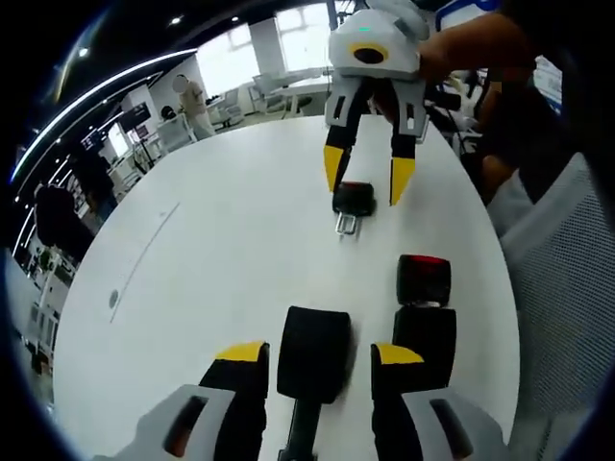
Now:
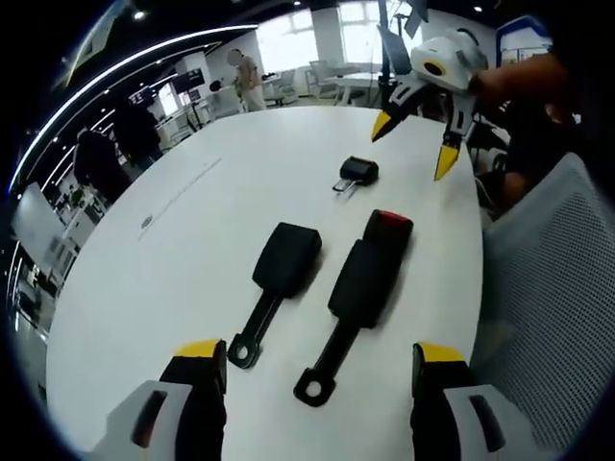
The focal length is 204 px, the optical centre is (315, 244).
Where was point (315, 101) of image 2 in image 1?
[263, 117]
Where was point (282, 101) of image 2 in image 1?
[230, 122]
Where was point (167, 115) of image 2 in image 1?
[119, 157]
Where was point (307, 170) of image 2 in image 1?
[289, 209]
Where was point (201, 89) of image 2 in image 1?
[148, 124]
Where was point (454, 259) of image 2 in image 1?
[487, 289]
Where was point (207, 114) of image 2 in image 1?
[156, 150]
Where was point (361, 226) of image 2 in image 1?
[386, 279]
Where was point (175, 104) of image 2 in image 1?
[125, 143]
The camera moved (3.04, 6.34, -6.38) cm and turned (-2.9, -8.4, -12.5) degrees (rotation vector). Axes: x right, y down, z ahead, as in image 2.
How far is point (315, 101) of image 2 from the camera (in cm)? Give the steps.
Same point in image 1: (263, 117)
Lens distortion: too large to triangulate
Estimated depth ≈ 294.3 cm
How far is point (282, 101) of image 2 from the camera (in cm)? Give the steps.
Same point in image 1: (230, 122)
Lens distortion: too large to triangulate
Estimated depth ≈ 335.7 cm
